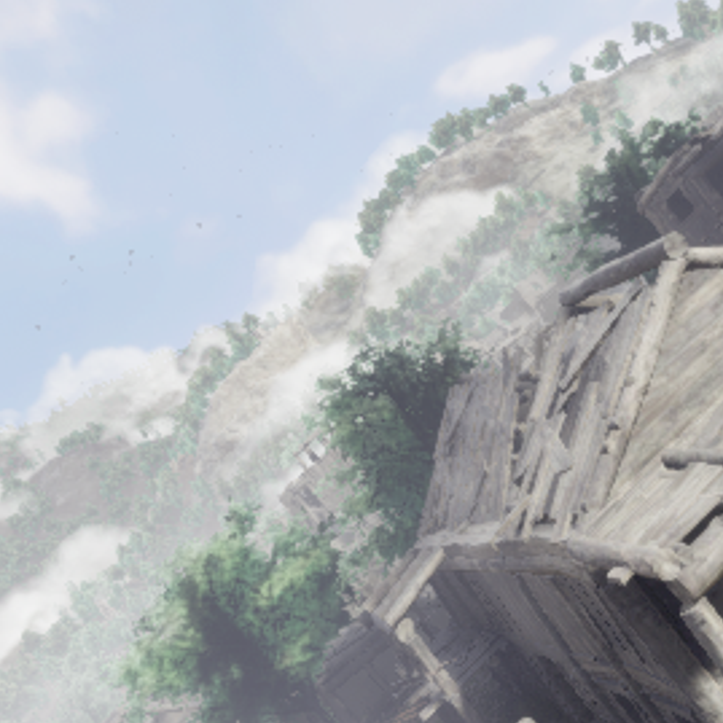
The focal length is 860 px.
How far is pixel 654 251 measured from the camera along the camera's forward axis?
47.9 feet

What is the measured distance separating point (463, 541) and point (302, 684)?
1553 cm

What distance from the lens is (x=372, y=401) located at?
115 feet

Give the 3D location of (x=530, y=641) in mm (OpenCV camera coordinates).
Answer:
(4163, 6837, 20001)

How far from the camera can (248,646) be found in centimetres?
3308

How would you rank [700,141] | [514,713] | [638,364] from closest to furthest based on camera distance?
[638,364], [514,713], [700,141]

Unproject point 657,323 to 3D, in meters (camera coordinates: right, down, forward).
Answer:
(5.03, -0.60, 14.16)

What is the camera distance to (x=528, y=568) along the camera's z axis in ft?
53.2

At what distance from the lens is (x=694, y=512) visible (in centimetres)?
1178

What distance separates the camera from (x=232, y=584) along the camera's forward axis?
111 ft

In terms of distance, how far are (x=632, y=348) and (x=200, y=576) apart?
940 inches

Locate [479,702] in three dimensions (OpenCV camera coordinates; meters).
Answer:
(4.13, 11.82, 28.30)

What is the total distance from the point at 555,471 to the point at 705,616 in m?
4.70

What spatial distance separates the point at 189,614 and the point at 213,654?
181 cm

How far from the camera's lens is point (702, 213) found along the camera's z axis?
1214 inches

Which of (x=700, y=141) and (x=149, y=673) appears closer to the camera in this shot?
(x=700, y=141)

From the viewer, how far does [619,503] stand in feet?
44.4

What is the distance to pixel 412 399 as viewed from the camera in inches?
1366

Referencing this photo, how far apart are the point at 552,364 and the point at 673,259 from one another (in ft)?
13.8

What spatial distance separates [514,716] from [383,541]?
10.0 m

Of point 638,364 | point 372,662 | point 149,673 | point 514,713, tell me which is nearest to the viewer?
point 638,364

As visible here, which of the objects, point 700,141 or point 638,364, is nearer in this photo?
point 638,364

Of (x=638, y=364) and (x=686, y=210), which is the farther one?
(x=686, y=210)
